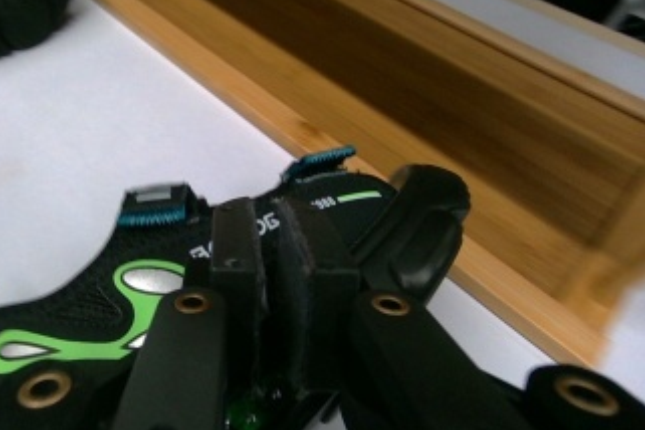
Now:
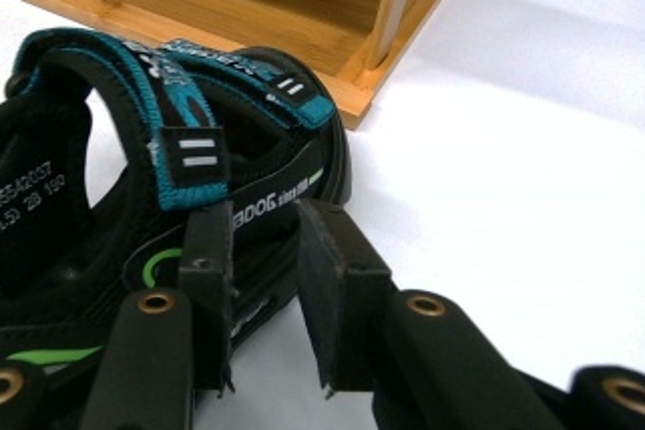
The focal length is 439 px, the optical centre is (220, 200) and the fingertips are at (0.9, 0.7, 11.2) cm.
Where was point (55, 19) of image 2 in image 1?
[246, 126]
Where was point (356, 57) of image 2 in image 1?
[585, 281]
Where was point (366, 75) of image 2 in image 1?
[598, 311]
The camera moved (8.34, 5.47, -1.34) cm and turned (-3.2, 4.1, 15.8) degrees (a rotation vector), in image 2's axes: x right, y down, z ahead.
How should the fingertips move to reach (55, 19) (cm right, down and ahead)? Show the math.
In image 1: (246, 126)
Lens distortion: small
With the camera's turn undone = (246, 126) rotated by (3.2, -4.1, -15.8) degrees = (190, 101)
Shift in x = 190 - 55 = 135 px
Pixels from centre = 190 - 220 = -30 px
Depth = (focal length · move right - pixels from centre · move ahead) / shift = (439 · 8.34 - (-30) · (-1.34)) / 135 = (3661.26 - 40.2) / 135 = 3621.06 / 135 = 26.8 cm
Right of the camera ≈ -10.2 cm
Down from the camera ≈ -11.2 cm
From the fingertips = (right, down, depth) - fingertips = (-10.2, -11.2, 26.8) - (0.9, 0.7, 11.2) = (-11.1, -11.9, 15.6) cm
Between the fingers? no
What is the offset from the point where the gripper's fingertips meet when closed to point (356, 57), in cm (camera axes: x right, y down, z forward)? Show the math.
In image 1: (585, 281)
Lens distortion: small
With the camera's turn undone = (585, 281) rotated by (3.2, -4.1, -15.8) degrees = (539, 160)
Shift in x = 539 - 356 = 183 px
Pixels from centre = 539 - 220 = 319 px
Depth = (focal length · move right - pixels from centre · move ahead) / shift = (439 · 8.34 - 319 · (-1.34)) / 183 = (3661.26 - (-427.46)) / 183 = 4088.72 / 183 = 22.3 cm
Right of the camera ≈ 7.0 cm
Down from the camera ≈ -7.4 cm
From the fingertips = (right, down, depth) - fingertips = (7.0, -7.4, 22.3) - (0.9, 0.7, 11.2) = (6.1, -8.1, 11.1) cm
Between the fingers? no
